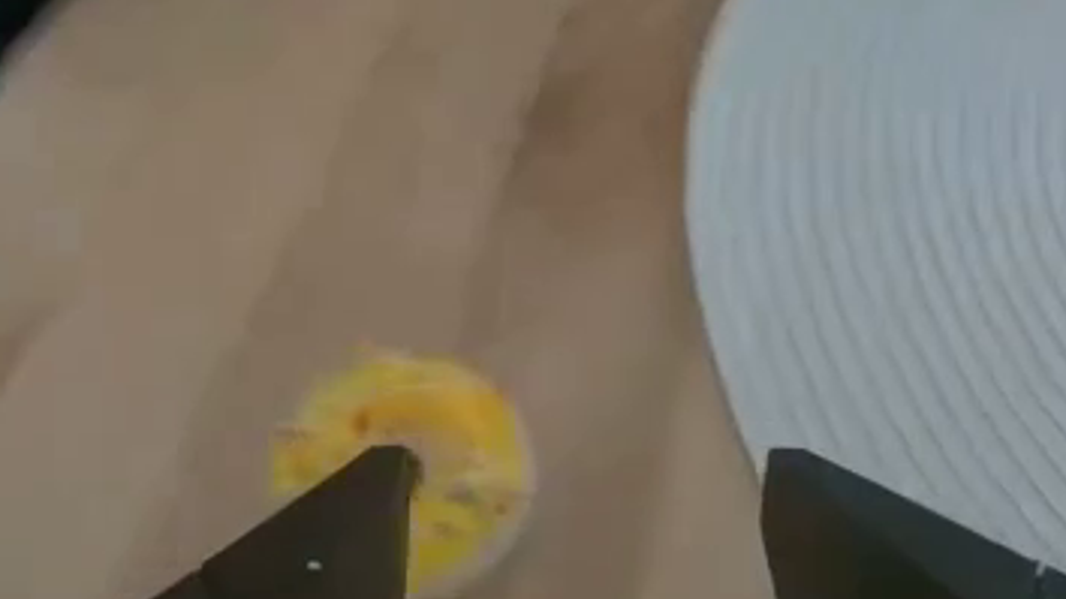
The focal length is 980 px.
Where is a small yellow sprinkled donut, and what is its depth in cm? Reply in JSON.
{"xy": [405, 401], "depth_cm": 17.7}
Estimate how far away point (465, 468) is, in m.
0.170
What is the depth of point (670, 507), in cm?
18.3
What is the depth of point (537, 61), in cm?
24.5
